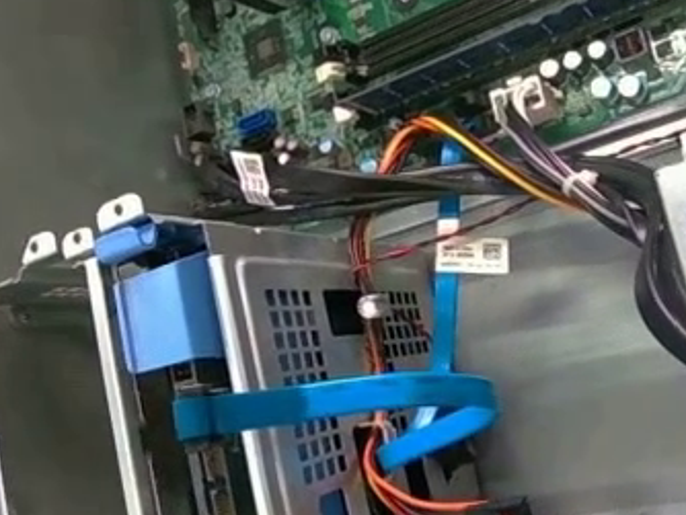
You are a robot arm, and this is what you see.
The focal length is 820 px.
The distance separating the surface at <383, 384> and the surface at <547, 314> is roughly 168 millimetres.
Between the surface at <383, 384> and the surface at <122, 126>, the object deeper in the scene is the surface at <122, 126>.
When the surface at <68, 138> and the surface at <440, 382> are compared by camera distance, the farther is the surface at <68, 138>.
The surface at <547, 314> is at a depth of 329 millimetres.
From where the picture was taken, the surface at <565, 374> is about 324 millimetres away.
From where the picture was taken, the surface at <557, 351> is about 326 millimetres away.
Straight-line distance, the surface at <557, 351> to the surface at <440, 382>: 154 millimetres.
